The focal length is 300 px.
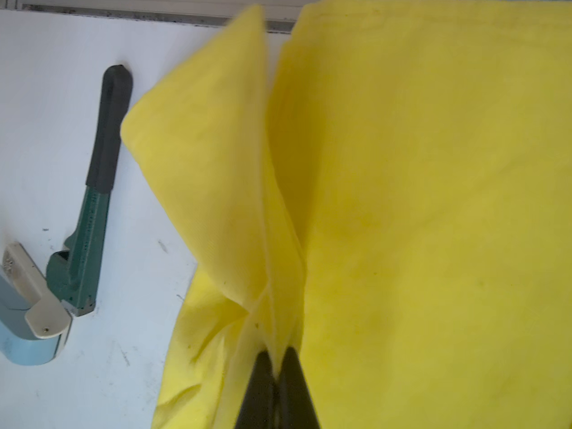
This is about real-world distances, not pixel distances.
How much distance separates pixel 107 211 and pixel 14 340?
0.487 feet

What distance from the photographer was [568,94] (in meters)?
0.13

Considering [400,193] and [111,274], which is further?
[111,274]

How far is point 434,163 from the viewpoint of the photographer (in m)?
0.16

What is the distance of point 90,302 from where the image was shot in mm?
298

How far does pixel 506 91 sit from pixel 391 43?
0.195ft

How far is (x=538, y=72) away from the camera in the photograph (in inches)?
5.35

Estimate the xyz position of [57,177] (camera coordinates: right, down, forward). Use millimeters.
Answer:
(-254, -39, 326)

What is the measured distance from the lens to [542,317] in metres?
0.14

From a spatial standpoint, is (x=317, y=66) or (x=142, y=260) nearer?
(x=317, y=66)

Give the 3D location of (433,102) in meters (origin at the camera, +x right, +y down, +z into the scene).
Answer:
(0.075, -0.054, 0.155)

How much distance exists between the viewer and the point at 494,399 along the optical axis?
155 mm

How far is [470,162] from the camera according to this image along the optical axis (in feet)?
0.49

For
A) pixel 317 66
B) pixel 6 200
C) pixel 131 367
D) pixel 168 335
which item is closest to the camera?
pixel 317 66

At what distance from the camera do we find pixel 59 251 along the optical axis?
13.11 inches

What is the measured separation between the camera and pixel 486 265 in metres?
0.15

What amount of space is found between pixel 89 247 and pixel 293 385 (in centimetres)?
27.4

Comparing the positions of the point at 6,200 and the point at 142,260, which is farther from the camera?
the point at 6,200

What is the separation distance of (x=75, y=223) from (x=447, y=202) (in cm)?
34.5

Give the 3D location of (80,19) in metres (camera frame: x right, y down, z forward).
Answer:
(-0.210, -0.186, 0.290)

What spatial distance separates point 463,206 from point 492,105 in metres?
0.05

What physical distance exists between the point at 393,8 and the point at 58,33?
348 mm

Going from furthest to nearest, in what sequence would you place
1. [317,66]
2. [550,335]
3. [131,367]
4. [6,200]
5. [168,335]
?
1. [6,200]
2. [131,367]
3. [168,335]
4. [317,66]
5. [550,335]
